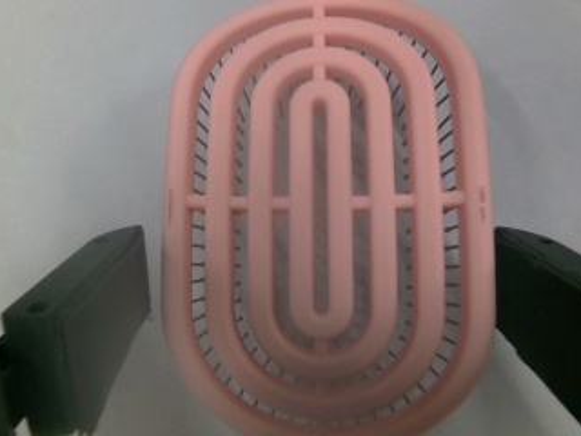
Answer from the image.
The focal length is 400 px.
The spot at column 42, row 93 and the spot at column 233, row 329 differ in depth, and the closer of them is the spot at column 233, row 329.
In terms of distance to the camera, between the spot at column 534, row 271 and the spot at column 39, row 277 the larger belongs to the spot at column 39, row 277.
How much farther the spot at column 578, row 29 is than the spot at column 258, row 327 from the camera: 0.03 meters.
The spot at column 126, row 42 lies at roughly 0.14 meters from the camera.
